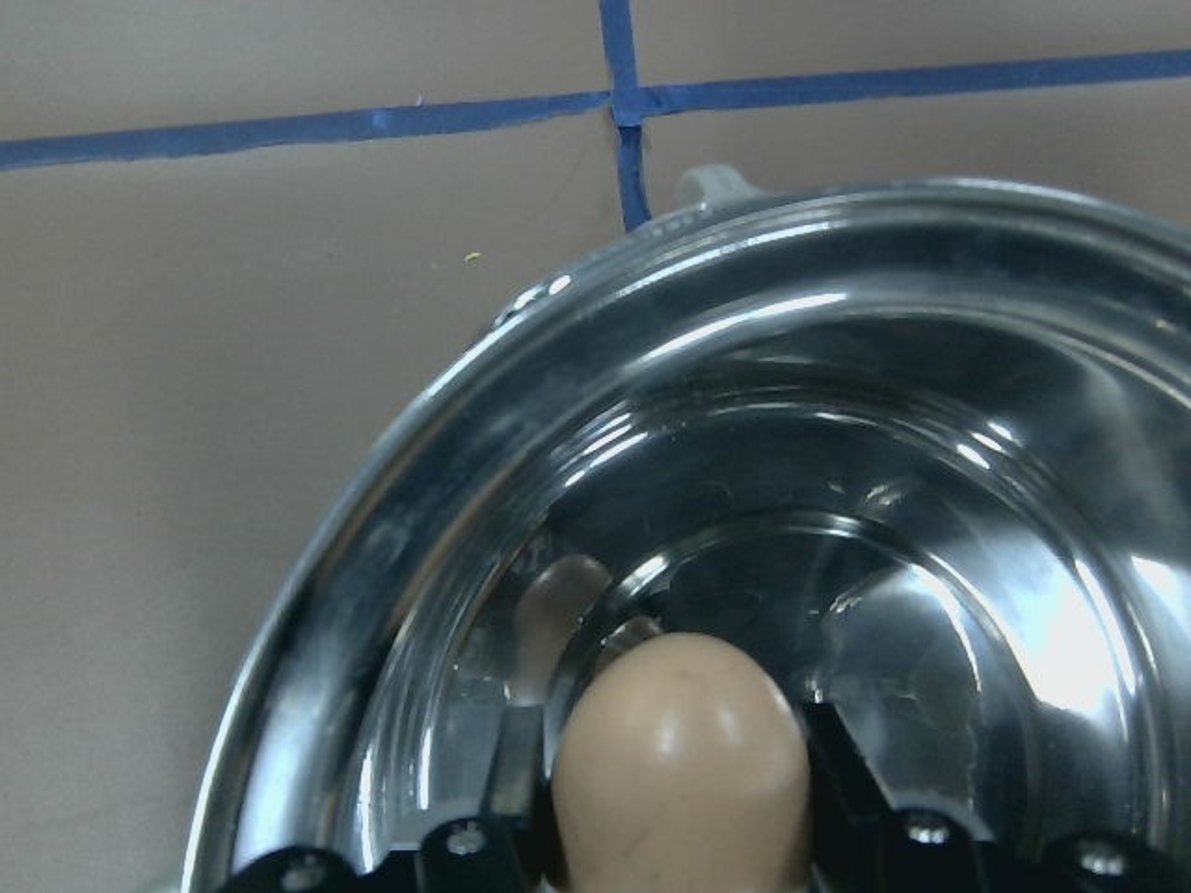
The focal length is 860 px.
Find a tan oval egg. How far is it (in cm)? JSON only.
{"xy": [680, 786], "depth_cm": 12.5}
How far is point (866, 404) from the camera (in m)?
0.23
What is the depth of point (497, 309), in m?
0.27
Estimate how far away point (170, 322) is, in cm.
25.8
